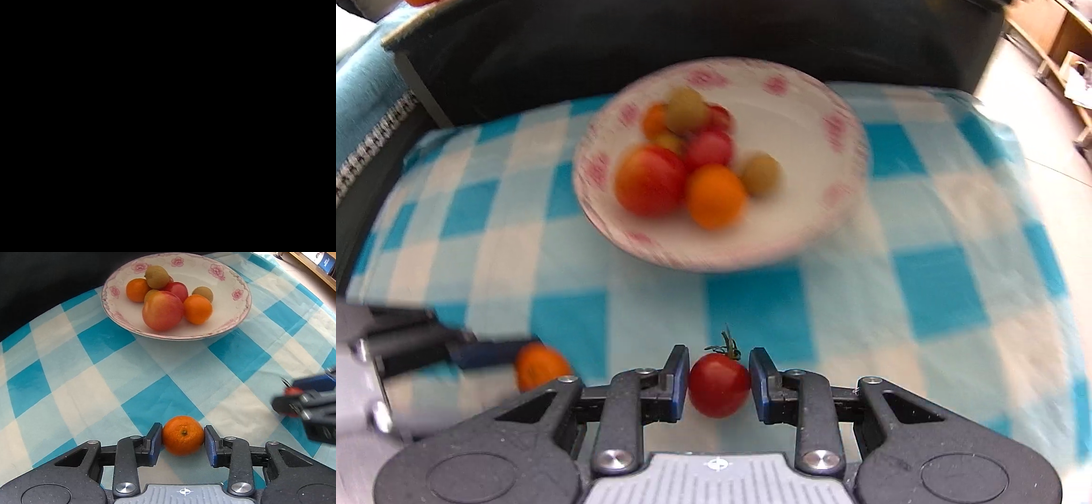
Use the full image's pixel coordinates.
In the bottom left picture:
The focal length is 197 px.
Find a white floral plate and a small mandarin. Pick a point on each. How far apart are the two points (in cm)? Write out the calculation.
White floral plate: at (237, 311), depth ≈ 20.4 cm
Small mandarin: at (182, 435), depth ≈ 13.5 cm
Difference across the image ≈ 13.2 cm
Depth difference = 20.4 - 13.5 = 6.9 cm
Straight-line distance = √(difference across the image² + depth difference²) = √(13.2² + 6.9²) = 14.9 cm
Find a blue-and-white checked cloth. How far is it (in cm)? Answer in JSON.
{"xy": [79, 378], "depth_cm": 17.9}
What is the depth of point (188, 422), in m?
0.141
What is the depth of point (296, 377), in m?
0.201
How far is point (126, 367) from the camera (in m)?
0.190
